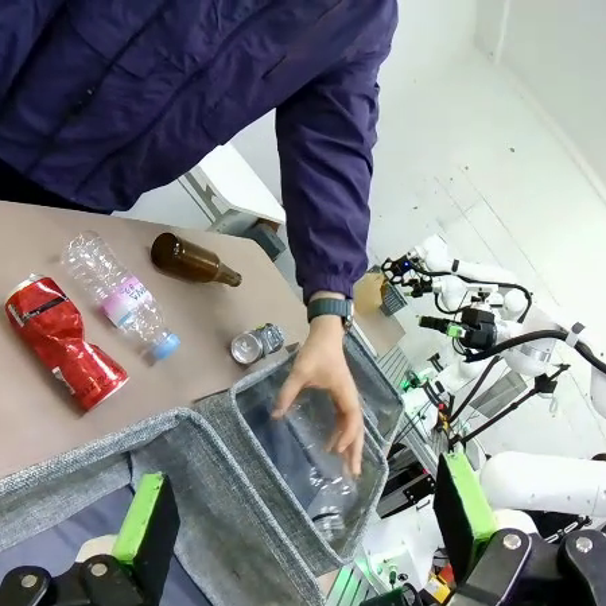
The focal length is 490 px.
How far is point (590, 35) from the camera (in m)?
1.828
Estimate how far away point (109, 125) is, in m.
0.561
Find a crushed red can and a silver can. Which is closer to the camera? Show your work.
Crushed red can: pixel (43, 317), depth ≈ 40.1 cm
Silver can: pixel (251, 346), depth ≈ 72.6 cm
Compare the depths: 40.1 < 72.6
Answer: crushed red can
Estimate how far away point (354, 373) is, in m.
1.054
